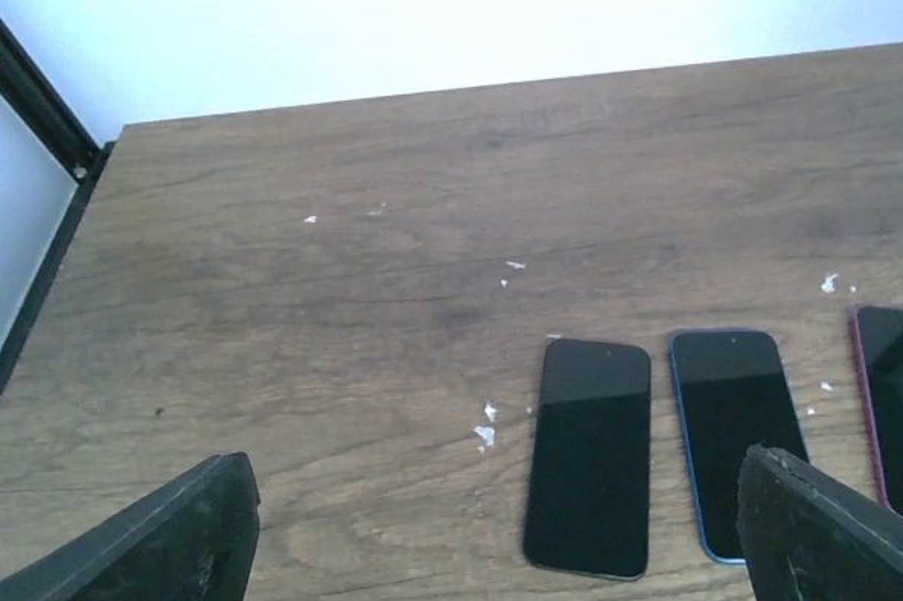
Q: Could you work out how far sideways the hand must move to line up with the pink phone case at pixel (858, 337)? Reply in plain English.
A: With respect to the gripper tips, the lateral displacement of the pink phone case at pixel (858, 337) is 0.248 metres to the right.
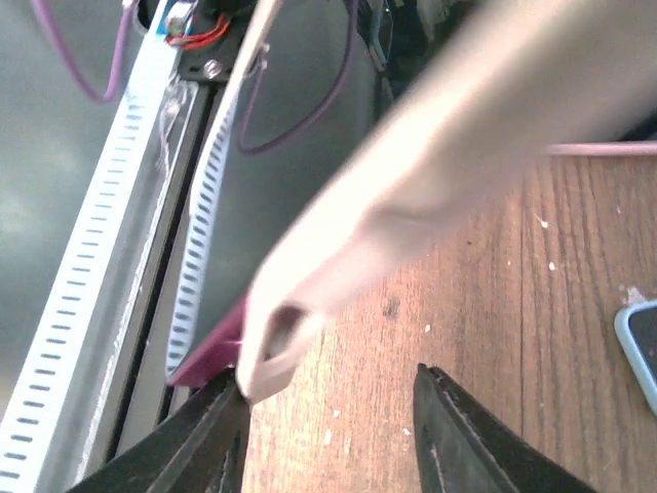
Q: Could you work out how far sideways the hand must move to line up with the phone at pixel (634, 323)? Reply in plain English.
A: With respect to the gripper tips, the lateral displacement of the phone at pixel (634, 323) is 0.200 metres to the right.
